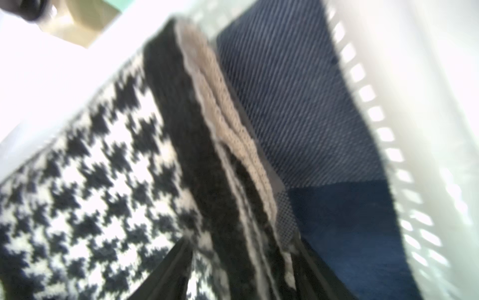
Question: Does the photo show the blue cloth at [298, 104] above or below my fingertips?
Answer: The blue cloth at [298, 104] appears above the fingertips in the photo.

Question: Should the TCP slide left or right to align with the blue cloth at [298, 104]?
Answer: It's right for the blue cloth at [298, 104].

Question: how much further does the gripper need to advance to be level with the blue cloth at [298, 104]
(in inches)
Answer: The blue cloth at [298, 104]: 1.0 inches.

